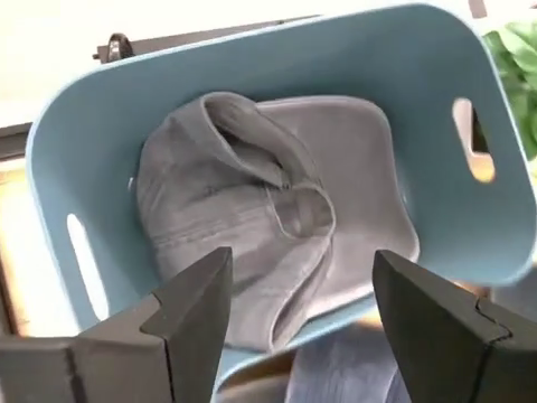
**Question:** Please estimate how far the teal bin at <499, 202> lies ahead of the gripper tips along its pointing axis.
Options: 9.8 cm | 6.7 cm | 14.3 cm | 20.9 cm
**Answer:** 14.3 cm

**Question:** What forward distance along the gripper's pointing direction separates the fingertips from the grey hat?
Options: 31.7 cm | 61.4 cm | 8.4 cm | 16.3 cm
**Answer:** 16.3 cm

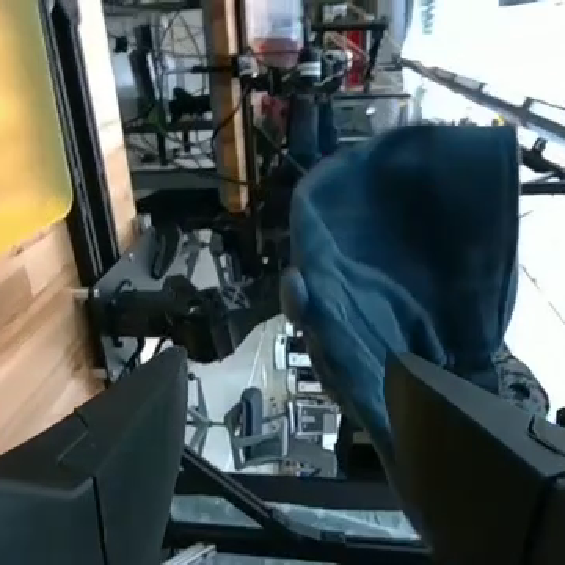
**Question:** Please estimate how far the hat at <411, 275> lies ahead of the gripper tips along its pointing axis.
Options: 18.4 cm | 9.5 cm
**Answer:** 9.5 cm

